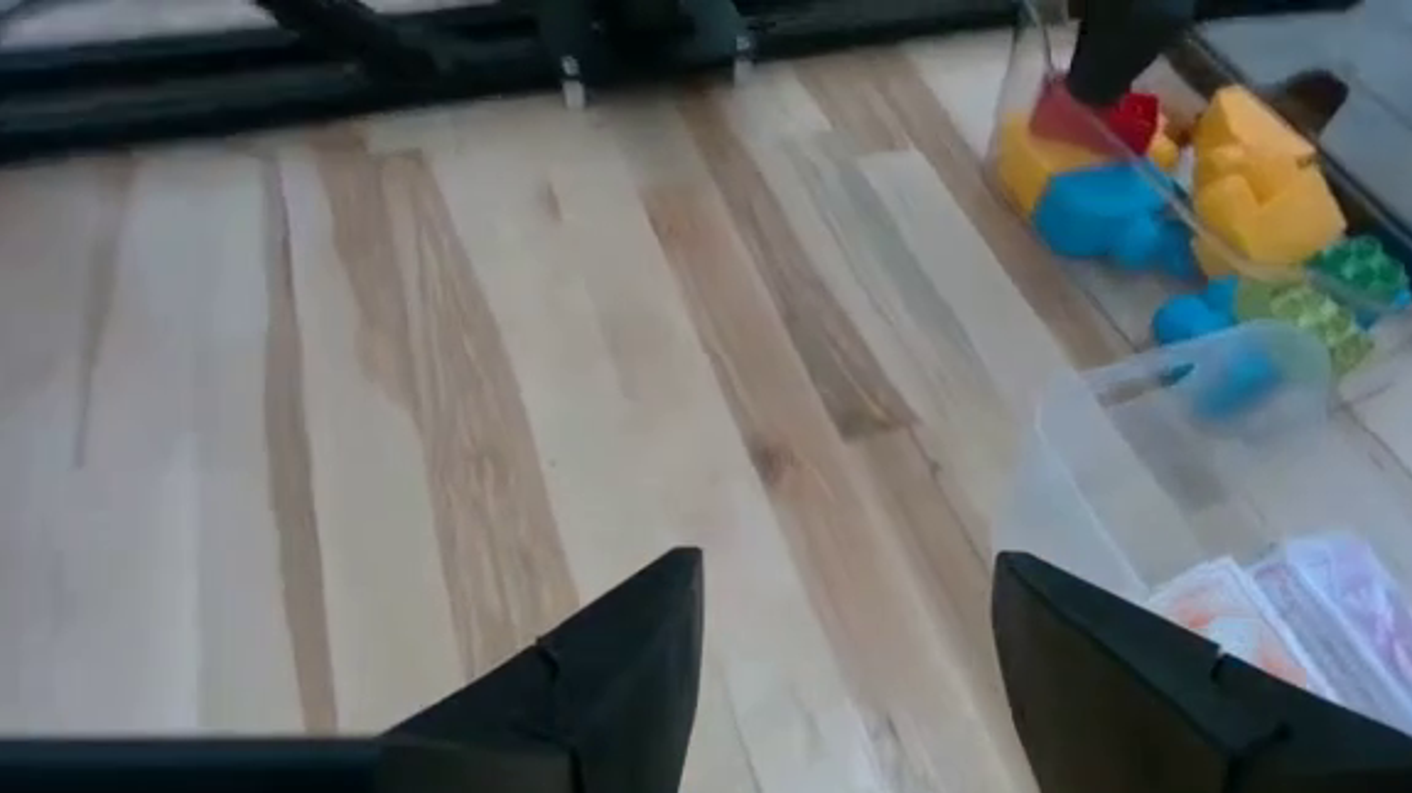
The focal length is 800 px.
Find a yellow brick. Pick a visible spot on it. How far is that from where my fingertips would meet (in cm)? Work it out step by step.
Where the fingertips would meet: pixel (853, 581), depth ≈ 10.9 cm
Yellow brick: pixel (1030, 158), depth ≈ 44.8 cm
Forward = object depth − fingertip depth = 44.8 − 10.9 = 33.9 cm
Right of the fingertips ≈ 13.3 cm
Down from the fingertips ≈ -18.0 cm
Total distance = √(forward² + right² + down²) = √(33.9² + 13.3² + (-18.0)²) = 40.6 cm
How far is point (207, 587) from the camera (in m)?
0.303
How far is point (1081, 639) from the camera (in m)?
0.080
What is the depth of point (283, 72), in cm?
45.0
